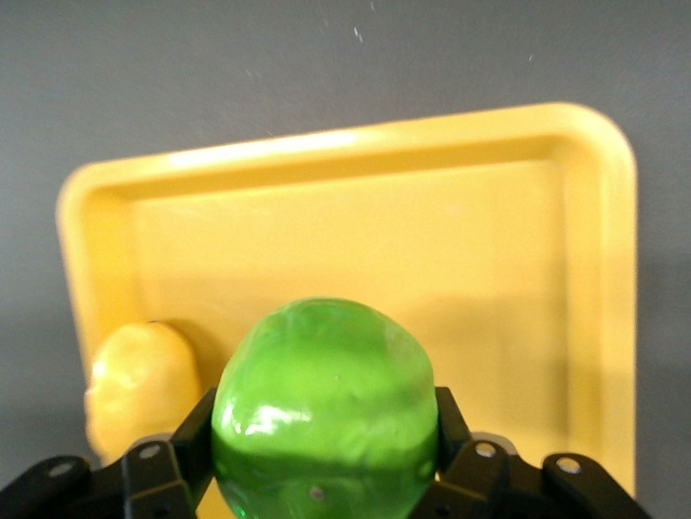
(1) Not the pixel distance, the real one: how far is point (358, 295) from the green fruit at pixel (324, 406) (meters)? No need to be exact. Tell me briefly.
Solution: Close to 0.14 m.
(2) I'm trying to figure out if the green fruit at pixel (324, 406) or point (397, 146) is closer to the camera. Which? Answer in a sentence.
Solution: The green fruit at pixel (324, 406) is closest.
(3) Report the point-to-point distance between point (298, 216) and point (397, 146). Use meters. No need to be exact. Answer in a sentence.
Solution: It comes to 0.08 m.
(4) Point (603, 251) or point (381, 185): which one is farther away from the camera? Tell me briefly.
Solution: Point (381, 185), by depth.
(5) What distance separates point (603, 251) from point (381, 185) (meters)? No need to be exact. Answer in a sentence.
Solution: The distance is about 0.12 m.
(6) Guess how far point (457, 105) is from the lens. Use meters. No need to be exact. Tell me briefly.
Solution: Roughly 0.23 m.
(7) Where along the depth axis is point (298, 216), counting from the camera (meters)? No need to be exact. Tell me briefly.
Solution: About 0.26 m from the camera.
